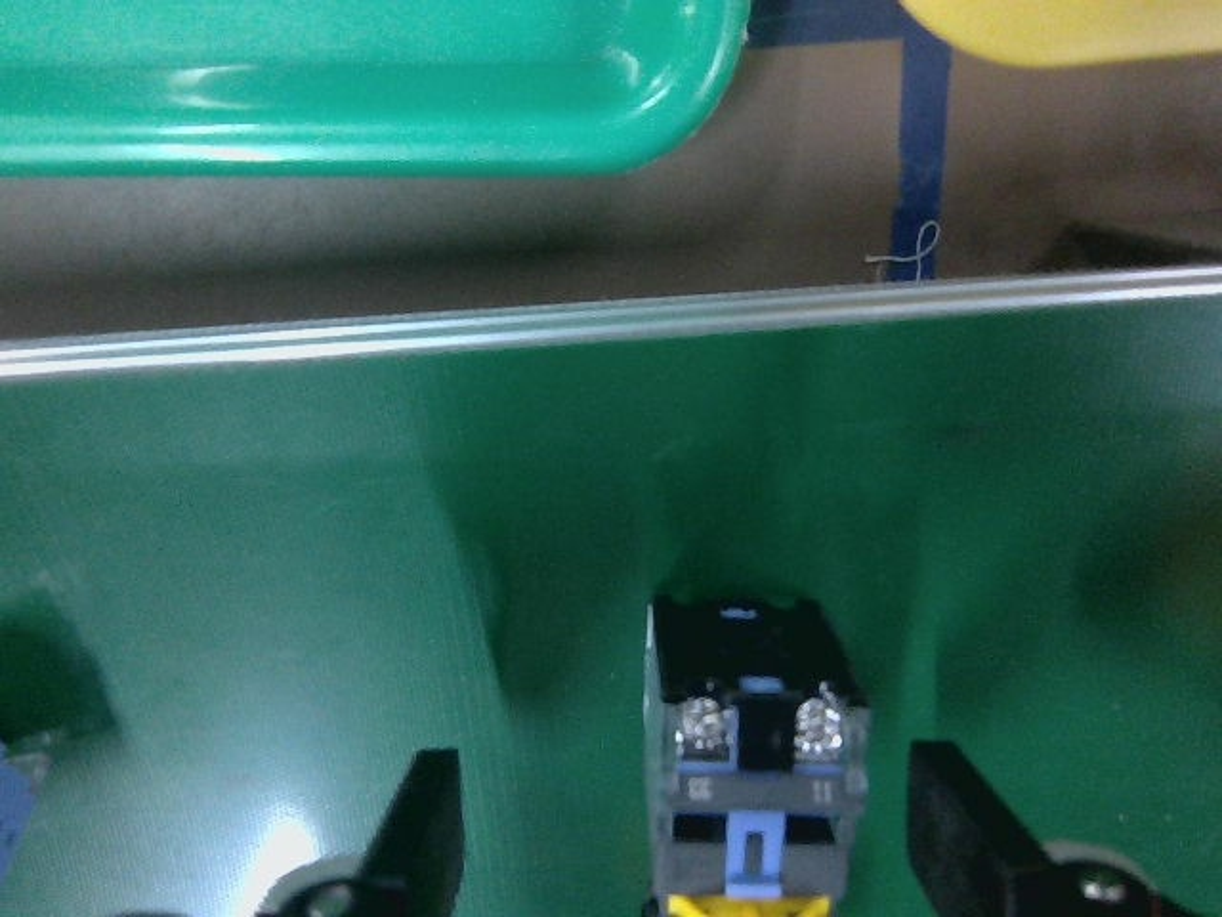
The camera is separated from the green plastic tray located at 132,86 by 18 cm.
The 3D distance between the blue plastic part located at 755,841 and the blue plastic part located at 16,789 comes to 13 cm.
